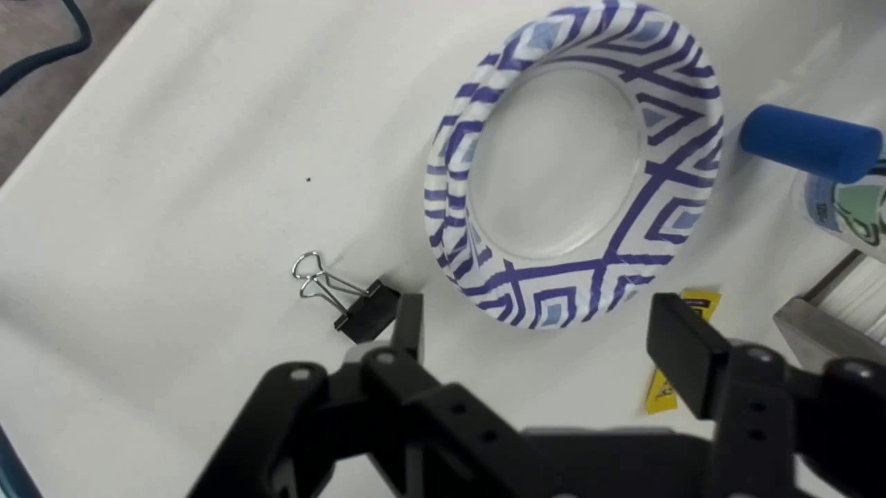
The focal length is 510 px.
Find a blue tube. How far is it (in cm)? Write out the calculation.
Location: (807, 142)
Opposite edges: (804, 170), (816, 115)
Size in pixels = √((816 - 804)² + (170 - 115)²) = 56 px
Actual size ≈ 3.0 cm
Distance from the camera = focal length · actual size / size in pixels = 510 · 3.0 / 56 = 27.3 cm
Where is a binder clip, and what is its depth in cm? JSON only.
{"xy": [369, 312], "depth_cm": 25.7}
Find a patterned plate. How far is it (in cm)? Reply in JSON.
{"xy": [561, 162], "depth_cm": 26.6}
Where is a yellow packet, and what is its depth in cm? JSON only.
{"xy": [662, 397], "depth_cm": 39.9}
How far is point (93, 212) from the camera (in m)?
0.203
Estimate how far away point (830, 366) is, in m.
0.116
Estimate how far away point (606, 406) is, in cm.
38.4
